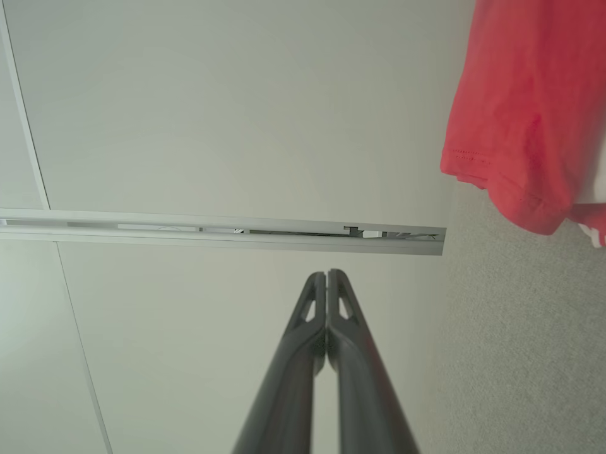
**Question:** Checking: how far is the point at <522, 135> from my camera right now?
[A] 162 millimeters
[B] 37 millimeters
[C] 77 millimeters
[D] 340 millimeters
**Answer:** A

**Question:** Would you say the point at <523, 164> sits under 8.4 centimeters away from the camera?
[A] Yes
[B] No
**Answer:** B

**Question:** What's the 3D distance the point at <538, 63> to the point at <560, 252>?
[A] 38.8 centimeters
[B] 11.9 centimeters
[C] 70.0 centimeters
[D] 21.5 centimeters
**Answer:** B

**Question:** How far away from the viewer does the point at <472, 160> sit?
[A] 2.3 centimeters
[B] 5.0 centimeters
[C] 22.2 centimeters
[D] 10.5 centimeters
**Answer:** C

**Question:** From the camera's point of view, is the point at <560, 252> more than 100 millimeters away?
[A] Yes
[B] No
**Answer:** A

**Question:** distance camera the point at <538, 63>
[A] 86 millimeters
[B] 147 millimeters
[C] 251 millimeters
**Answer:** B

